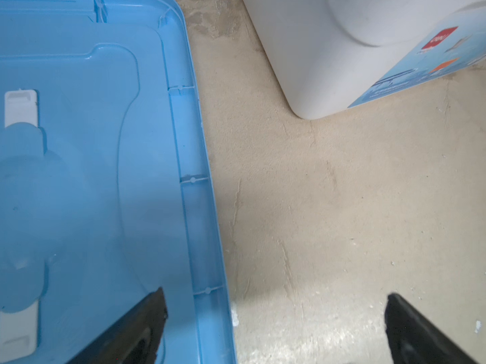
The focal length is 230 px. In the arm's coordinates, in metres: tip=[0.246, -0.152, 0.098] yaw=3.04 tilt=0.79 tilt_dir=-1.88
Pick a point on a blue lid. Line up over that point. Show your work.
Blue lid: at (90, 220)
Going straight down, the gripper lands at: (249, 283)
Offset right in the picture ≈ -0.112 m
Offset up in the picture ≈ 0.041 m
Picture right, in the arm's axes = (cos(yaw), sin(yaw)) = (cos(3.04), sin(3.04)) = (-0.995, 0.101)
Picture up, in the arm's axes = (-sin(yaw), cos(yaw)) = (-0.101, -0.995)
Move = offset right * picture right + offset up * picture up = -0.112 * (-0.995, 0.101) + 0.041 * (-0.101, -0.995) = (0.107, -0.052) m
Target = tip + move = (0.246, -0.152) + (0.107, -0.052) = (0.353, -0.204) m
Length of the move = sqrt(0.107^2 + (-0.052)^2) = 0.119 m
Lined up already (within 0.02 m)? 0.119 >= 0.02, so no
